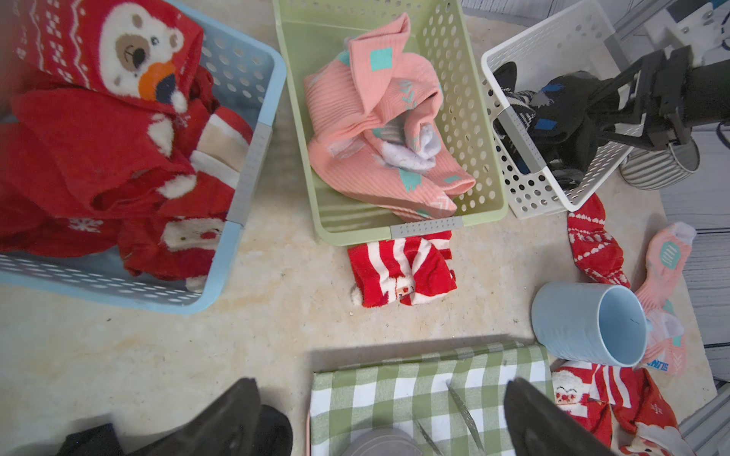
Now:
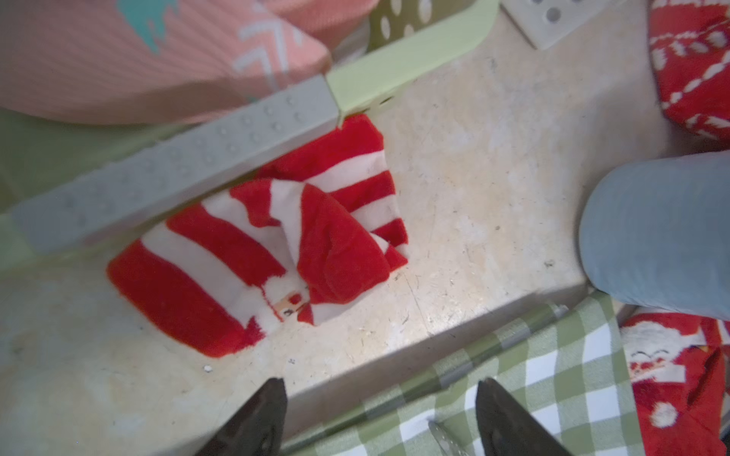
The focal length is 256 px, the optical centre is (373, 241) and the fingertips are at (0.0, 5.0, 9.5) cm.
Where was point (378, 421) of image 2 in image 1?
[428, 364]
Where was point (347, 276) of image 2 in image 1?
[437, 284]
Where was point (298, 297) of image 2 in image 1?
[407, 289]
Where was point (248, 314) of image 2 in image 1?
[386, 289]
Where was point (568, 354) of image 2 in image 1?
[522, 369]
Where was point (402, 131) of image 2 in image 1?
[456, 234]
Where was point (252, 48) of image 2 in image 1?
[439, 201]
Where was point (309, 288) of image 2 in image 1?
[414, 286]
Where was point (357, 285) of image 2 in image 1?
[438, 290]
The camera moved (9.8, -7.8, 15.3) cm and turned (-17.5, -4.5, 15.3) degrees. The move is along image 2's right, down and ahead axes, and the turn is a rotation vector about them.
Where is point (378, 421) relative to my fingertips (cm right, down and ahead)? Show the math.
Same point in image 1: (428, 364)
Lens distortion: small
With the camera's turn undone = (428, 364) rotated by (17.5, 4.5, -15.3) degrees = (463, 261)
Shift in y = 261 - 421 = -160 px
Pixels from centre = 261 - 241 = 20 px
Depth = (focal length * move down - pixels from centre * move ahead) / shift = (256 * (-7.8) - 20 * 15.3) / (-160) = (-1996.8 - 306) / (-160) = -2302.8 / (-160) = 14.4 cm
Right of the camera: about 0.2 cm
Down from the camera: about 9.5 cm
Offset = (right, down, depth) - fingertips = (0.2, 9.5, 14.4) - (0.0, 5.0, 9.5) = (0.2, 4.5, 4.9) cm
Would closing now pinch that exact spot? no
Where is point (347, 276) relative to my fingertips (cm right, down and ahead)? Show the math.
Same point in image 1: (437, 284)
Lens distortion: small
With the camera's turn undone = (437, 284) rotated by (17.5, 4.5, -15.3) degrees = (458, 184)
Shift in x = 458 - 347 = 111 px
Pixels from centre = 458 - 373 = 85 px
Depth = (focal length * move right - pixels from centre * move ahead) / shift = (256 * 9.8 - 85 * 15.3) / 111 = (2508.8 - 1300.5) / 111 = 1208.3 / 111 = 10.9 cm
Right of the camera = (x - centre x) * depth / focal length = (347 - 373) * 10.9 / 256 = -1.1 cm
Down from the camera = (y - centre y) * depth / focal length = (276 - 241) * 10.9 / 256 = 1.5 cm
Offset = (right, down, depth) - fingertips = (-1.1, 1.5, 10.9) - (0.0, 5.0, 9.5) = (-1.1, -3.5, 1.4) cm
Would closing now pinch that exact spot? no
